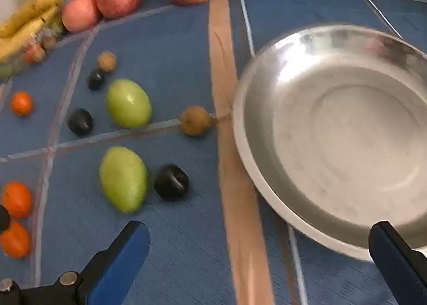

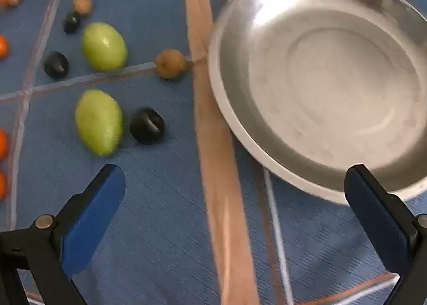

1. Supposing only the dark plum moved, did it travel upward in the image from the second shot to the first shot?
No
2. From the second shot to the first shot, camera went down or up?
Up
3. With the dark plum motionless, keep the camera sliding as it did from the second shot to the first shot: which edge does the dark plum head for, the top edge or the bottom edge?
The bottom edge
